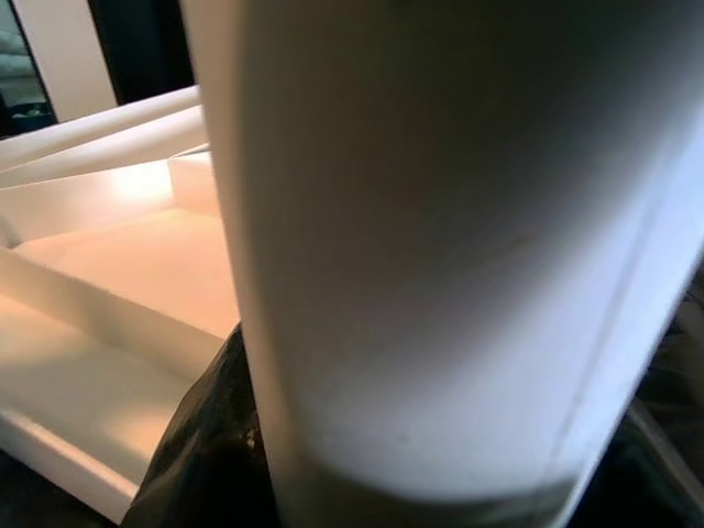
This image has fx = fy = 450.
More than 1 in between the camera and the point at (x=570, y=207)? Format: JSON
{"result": true}

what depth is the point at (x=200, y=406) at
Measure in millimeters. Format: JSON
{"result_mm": 61}

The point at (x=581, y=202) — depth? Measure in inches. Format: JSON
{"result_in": 1.8}

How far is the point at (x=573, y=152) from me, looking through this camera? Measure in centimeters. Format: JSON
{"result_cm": 4.3}

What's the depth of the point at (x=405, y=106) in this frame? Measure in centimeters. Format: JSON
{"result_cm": 4.2}

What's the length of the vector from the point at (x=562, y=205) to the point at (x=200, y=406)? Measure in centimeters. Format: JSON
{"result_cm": 5.3}

